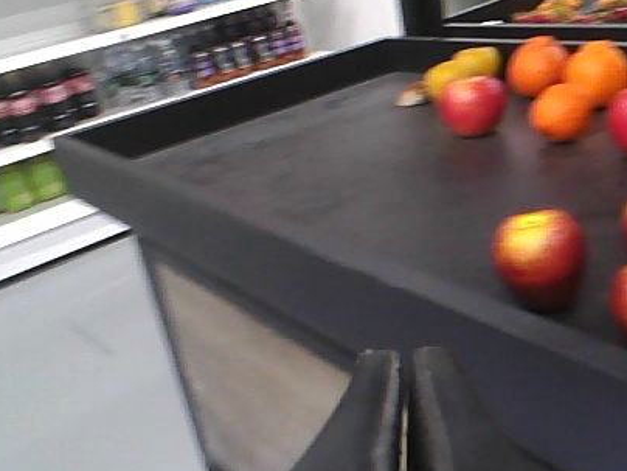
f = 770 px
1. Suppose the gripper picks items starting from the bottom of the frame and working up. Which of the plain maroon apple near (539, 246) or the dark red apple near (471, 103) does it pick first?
The plain maroon apple.
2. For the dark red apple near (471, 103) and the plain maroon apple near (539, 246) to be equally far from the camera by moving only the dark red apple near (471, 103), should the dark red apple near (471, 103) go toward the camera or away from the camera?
Toward the camera.
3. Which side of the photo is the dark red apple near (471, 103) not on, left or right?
Left.
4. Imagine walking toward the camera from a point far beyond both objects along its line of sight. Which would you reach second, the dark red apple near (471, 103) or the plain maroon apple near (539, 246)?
The plain maroon apple.
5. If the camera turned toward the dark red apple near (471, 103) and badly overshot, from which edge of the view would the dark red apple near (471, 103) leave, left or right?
Left.
